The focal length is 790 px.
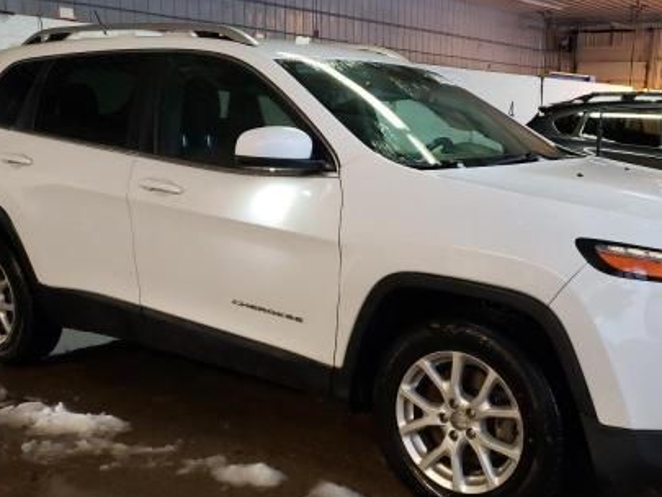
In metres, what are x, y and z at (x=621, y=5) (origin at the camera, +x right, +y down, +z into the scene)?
(6.41, -5.34, 17.21)

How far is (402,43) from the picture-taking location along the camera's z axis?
15416 mm

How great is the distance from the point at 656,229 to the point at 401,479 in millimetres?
1341

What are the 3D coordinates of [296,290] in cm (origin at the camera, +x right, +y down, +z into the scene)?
(-13, 16, 304)

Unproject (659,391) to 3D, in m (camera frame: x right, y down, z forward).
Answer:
(1.00, 0.44, 2.31)

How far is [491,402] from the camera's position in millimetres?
2698

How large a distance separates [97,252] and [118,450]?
3.02ft

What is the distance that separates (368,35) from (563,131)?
24.5 feet

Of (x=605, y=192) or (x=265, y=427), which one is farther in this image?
(x=265, y=427)

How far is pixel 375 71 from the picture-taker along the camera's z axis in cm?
361

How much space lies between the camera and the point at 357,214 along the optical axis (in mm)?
2865

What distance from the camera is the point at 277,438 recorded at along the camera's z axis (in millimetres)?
3586

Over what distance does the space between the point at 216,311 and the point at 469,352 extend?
1.16 meters

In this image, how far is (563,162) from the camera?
3.45 m

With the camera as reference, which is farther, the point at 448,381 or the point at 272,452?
the point at 272,452

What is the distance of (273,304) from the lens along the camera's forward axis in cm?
312

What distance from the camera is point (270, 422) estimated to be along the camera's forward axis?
3.77 meters

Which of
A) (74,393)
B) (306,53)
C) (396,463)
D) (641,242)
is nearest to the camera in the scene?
(641,242)

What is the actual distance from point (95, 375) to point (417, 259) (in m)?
2.41

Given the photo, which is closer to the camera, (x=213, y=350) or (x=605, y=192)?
(x=605, y=192)

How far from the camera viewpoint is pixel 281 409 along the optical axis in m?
3.92

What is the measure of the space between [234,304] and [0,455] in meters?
1.21

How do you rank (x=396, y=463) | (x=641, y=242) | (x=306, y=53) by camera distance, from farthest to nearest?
(x=306, y=53)
(x=396, y=463)
(x=641, y=242)
